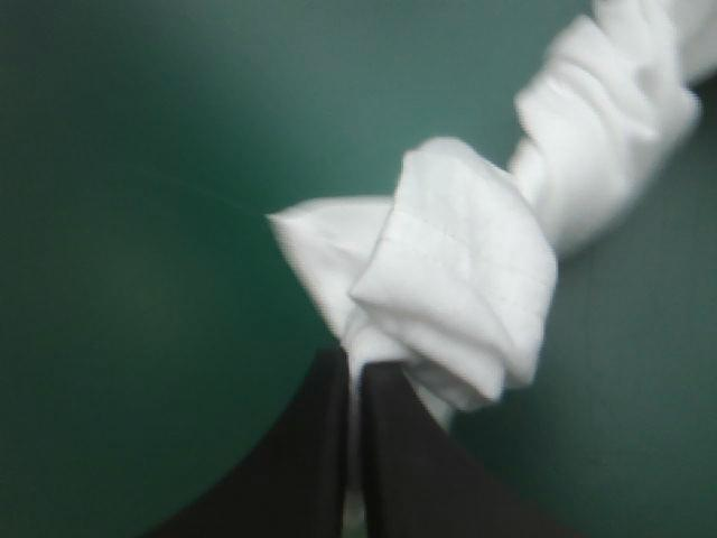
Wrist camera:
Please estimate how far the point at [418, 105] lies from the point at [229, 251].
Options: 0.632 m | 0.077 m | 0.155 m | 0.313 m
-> 0.155 m
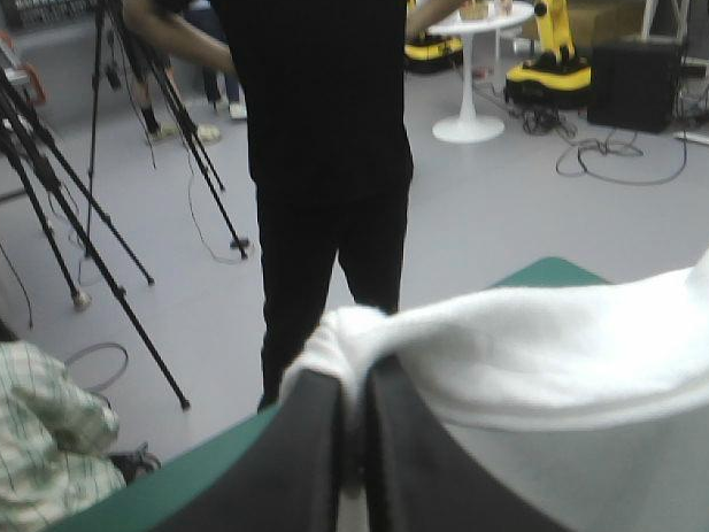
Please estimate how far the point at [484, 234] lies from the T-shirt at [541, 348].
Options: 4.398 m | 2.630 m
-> 2.630 m
